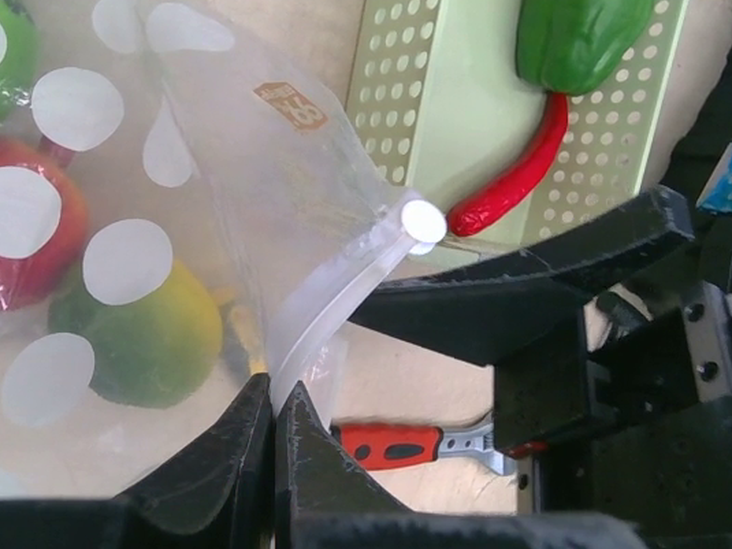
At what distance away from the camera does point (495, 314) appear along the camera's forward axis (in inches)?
8.62

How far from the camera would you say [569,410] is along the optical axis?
20.6 cm

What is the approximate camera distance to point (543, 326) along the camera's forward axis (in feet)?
0.737

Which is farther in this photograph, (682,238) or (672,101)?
(672,101)

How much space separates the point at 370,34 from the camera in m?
0.358

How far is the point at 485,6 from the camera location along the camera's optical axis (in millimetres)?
423

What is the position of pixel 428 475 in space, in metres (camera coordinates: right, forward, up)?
(0.051, 0.498, -0.169)

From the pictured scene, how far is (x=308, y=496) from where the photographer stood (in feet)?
0.246

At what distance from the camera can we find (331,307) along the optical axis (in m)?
0.139

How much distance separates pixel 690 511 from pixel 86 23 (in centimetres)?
28.5

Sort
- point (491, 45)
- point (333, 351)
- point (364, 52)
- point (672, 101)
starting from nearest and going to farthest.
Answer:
point (364, 52) < point (333, 351) < point (491, 45) < point (672, 101)

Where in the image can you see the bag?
(241, 163)

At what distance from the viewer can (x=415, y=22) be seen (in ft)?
1.065

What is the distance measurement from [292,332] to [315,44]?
266 millimetres

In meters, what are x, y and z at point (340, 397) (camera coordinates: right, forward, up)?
(-0.020, 0.423, -0.089)

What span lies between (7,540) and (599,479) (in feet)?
0.609

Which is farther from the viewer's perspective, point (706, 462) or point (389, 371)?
point (389, 371)

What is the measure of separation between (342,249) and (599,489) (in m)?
0.109
